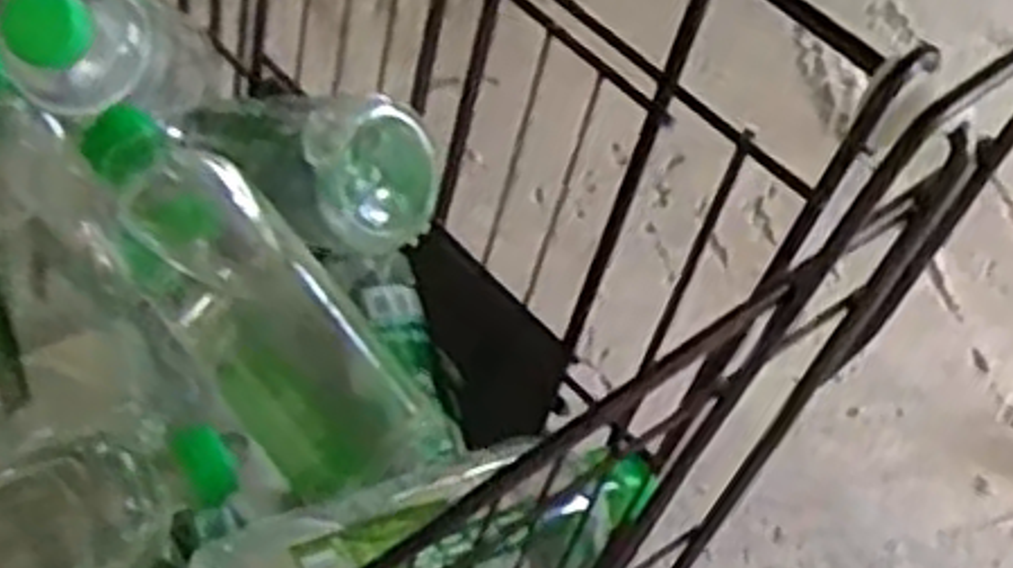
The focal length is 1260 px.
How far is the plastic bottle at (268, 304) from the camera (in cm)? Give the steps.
Endpoints: (121, 106), (381, 482)
Actual size ≈ 19.6 cm
Size in the image = sqrt((381 - 121)^2 + (482 - 106)^2) = 457 px
Depth = focal length * actual size / size in the image = 1260 * 19.6 / 457 = 54.0 cm
